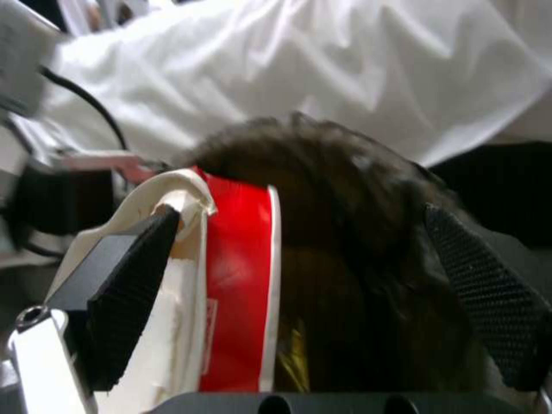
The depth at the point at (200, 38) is 366 mm.
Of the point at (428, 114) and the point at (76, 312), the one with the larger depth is the point at (428, 114).
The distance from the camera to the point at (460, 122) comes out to 297 mm.
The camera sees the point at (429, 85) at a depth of 295 mm.
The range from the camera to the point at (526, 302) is 73 mm.
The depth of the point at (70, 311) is 70 mm.
